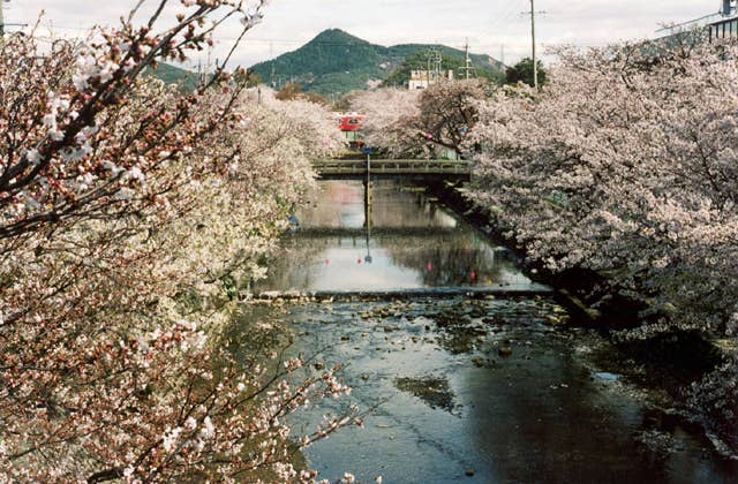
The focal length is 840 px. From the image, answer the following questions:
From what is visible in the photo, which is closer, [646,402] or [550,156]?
[646,402]

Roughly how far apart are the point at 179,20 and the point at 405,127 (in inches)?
2830

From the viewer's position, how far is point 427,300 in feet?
112

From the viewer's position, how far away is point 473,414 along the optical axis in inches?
831

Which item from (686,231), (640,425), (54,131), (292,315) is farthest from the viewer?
(292,315)

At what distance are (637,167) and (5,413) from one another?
696 inches

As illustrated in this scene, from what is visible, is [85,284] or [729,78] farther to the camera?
[729,78]

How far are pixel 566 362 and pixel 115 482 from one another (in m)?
17.8

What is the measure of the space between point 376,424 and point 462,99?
162 feet

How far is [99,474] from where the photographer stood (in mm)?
7145

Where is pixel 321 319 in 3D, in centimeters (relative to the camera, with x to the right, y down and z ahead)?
(-173, 282, 3056)

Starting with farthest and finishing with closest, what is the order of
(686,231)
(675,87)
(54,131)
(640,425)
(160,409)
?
1. (675,87)
2. (640,425)
3. (686,231)
4. (160,409)
5. (54,131)

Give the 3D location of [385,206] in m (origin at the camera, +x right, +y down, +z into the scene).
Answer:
(1.38, -2.90, 69.62)

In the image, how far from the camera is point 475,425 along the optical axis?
66.9ft

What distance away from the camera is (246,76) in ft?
21.8

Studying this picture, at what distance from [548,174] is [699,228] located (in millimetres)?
14702

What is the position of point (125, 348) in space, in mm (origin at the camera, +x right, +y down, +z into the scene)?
(-1975, 864, 6844)

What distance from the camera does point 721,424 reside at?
19625 mm

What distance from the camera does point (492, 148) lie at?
130 feet

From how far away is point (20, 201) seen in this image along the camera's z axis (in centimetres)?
580

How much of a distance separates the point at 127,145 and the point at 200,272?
11989 mm

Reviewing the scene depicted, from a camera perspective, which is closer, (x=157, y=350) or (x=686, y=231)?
(x=157, y=350)

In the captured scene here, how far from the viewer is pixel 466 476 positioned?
1761 cm
